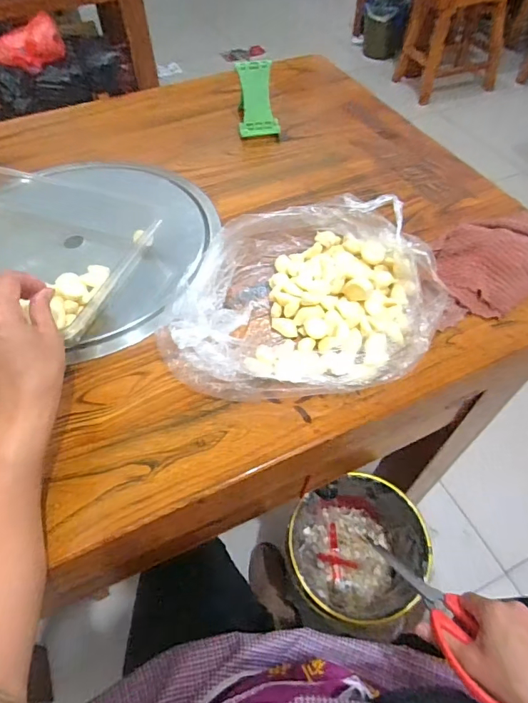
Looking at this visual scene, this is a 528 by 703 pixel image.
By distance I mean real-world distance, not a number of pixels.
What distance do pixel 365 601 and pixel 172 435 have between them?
683mm

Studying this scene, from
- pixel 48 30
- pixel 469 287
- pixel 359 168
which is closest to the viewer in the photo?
pixel 469 287

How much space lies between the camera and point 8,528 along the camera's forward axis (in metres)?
0.333

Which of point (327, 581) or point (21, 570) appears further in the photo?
point (327, 581)

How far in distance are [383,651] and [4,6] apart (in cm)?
255.0

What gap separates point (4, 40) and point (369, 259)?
176.0 cm

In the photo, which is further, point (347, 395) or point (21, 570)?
point (347, 395)

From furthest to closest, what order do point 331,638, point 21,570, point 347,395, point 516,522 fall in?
1. point 516,522
2. point 331,638
3. point 347,395
4. point 21,570

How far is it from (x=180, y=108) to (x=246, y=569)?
39.66 inches

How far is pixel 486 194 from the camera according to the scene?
2.095ft

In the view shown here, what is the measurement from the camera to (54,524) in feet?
1.271

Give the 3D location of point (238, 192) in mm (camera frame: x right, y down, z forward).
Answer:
(-38, -241, 676)

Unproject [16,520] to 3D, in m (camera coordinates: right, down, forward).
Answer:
(-0.188, 0.128, 0.339)

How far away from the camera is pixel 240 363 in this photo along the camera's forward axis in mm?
455

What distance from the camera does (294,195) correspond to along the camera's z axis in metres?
0.658

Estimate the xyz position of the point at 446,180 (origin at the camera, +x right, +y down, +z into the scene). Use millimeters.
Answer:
(276, -259, 676)

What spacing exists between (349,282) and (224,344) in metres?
0.157

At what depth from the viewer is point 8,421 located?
0.348m

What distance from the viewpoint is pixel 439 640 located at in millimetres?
417

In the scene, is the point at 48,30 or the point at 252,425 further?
the point at 48,30

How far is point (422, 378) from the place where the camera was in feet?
1.533

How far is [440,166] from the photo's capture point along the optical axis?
70.4 centimetres

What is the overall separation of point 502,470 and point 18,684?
1407 mm
